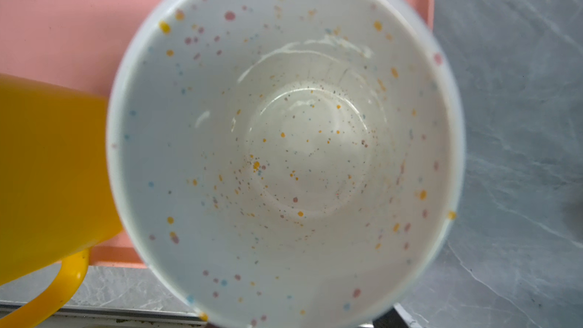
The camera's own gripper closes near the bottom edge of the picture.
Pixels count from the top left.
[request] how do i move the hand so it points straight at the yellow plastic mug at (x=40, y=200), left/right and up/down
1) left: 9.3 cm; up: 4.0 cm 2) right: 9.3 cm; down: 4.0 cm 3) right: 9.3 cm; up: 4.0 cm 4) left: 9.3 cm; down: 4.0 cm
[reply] 1
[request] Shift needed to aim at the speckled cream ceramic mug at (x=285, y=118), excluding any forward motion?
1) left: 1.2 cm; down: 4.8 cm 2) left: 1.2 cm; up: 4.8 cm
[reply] 2
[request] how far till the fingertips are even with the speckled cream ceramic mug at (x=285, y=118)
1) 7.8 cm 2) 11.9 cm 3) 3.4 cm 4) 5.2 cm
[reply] 1
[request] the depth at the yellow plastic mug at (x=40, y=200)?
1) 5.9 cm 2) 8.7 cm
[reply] 2
